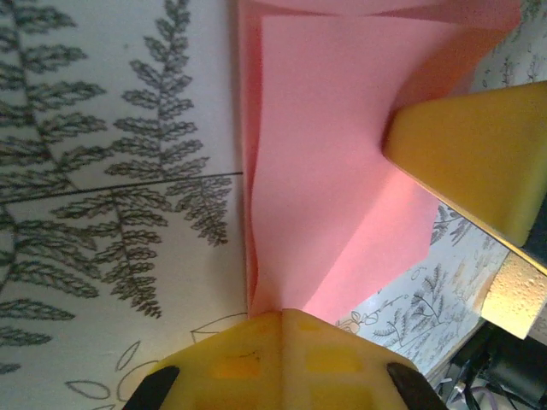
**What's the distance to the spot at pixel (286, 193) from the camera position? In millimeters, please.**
about 76 mm

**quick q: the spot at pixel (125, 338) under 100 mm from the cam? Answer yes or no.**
yes

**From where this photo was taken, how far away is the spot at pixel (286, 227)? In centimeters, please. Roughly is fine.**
about 8 cm

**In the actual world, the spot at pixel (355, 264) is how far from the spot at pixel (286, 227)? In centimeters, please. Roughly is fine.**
about 4 cm

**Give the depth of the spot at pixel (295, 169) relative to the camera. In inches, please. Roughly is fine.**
about 3 in

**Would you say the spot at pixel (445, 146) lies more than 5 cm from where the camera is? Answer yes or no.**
yes

